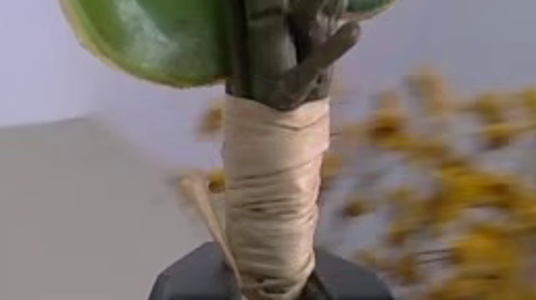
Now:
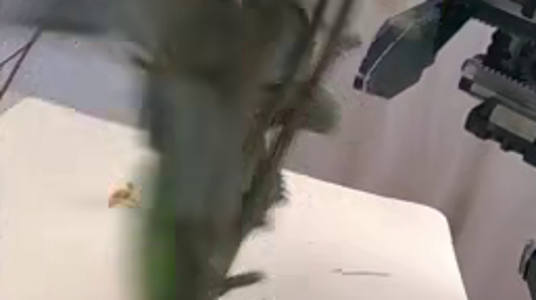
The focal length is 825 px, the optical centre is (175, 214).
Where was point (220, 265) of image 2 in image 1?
moved
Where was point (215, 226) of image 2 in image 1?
moved
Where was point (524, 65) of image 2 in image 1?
out of view
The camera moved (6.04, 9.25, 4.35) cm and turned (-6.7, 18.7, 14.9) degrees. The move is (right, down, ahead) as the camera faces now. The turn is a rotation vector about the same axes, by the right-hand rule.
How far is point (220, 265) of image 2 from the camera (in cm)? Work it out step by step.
In image 1: it moved, so can't triangulate
Depth ≈ 9.1 cm
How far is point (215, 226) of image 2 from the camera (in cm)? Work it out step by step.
In image 1: it moved, so can't triangulate
Depth ≈ 8.7 cm
